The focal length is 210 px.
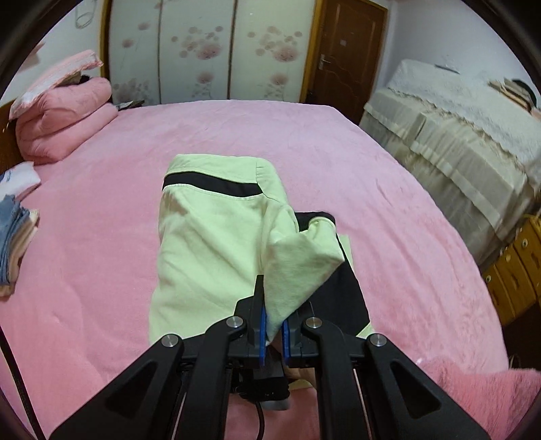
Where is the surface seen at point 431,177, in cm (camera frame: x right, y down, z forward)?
(90.3, -28.9, 87.5)

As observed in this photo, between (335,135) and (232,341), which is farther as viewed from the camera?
(335,135)

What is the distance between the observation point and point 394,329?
26.2 cm

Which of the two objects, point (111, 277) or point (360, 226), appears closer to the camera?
point (111, 277)

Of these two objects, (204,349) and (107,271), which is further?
(107,271)

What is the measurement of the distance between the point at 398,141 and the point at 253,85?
1362mm

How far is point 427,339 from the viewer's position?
24.4cm

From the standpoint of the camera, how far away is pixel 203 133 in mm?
685

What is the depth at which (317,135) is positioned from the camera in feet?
2.52

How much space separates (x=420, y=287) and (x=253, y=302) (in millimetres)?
385

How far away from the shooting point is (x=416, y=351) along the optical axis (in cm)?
23.0

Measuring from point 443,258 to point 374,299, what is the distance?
26.7cm

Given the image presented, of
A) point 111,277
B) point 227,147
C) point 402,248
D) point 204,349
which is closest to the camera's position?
point 204,349

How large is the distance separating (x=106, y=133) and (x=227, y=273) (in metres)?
1.08

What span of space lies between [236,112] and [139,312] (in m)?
0.96

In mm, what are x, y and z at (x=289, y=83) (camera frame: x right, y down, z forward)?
(200, -1379, 1629)

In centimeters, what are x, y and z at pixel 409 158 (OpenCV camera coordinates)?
(88.0, -44.5, 104.4)

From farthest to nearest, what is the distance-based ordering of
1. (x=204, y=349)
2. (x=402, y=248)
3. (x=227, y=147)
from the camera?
(x=227, y=147) → (x=402, y=248) → (x=204, y=349)

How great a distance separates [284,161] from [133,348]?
555 millimetres

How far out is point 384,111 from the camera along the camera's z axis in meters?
1.24

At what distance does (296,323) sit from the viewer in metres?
0.08

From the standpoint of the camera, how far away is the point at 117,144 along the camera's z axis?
623 mm

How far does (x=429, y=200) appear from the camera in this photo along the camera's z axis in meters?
0.55
